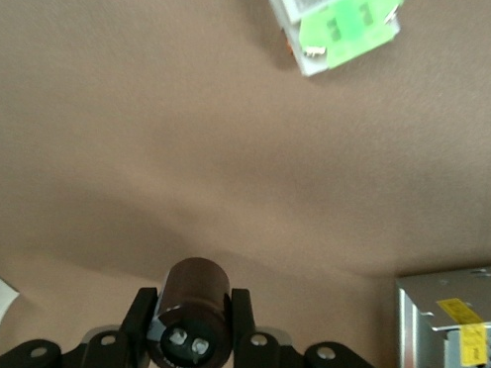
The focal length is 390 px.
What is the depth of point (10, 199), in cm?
18.5
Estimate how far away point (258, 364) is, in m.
0.10
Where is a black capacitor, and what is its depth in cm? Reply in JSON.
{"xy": [190, 329], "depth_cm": 13.2}
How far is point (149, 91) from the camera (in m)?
0.17
